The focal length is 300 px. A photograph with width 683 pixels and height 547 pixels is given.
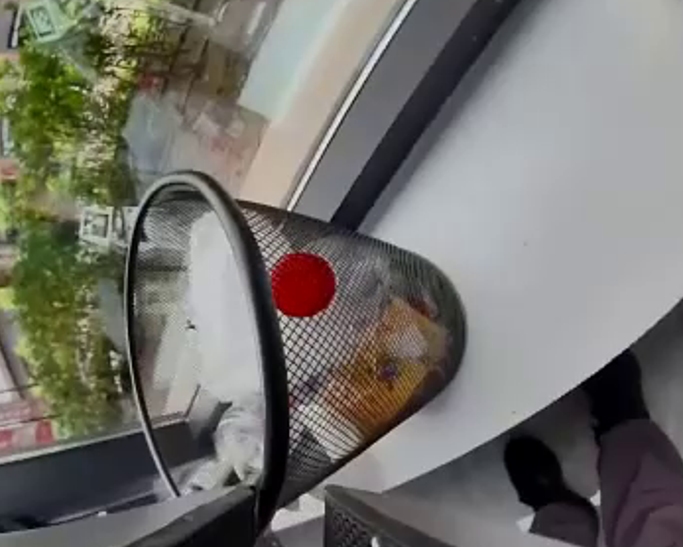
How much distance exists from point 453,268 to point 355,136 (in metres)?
0.173

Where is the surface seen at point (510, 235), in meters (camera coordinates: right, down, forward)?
(0.157, -0.040, 0.275)

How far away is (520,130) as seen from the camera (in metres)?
0.271

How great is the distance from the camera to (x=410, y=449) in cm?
31.3

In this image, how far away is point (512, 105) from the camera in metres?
0.276

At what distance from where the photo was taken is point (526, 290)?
262 mm

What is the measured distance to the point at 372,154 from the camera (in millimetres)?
316

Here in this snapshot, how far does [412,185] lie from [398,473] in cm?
33.7

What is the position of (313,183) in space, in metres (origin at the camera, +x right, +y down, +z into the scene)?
(-0.031, -0.109, 0.367)

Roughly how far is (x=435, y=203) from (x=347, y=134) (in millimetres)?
122

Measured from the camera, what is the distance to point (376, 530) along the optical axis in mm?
66

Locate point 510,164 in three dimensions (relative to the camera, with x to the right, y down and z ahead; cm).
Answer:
(16.1, -10.7, 27.8)

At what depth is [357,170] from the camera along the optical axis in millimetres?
326

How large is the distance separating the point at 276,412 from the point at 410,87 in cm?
31.8

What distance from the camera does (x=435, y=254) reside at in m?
0.320

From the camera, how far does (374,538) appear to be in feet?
0.211
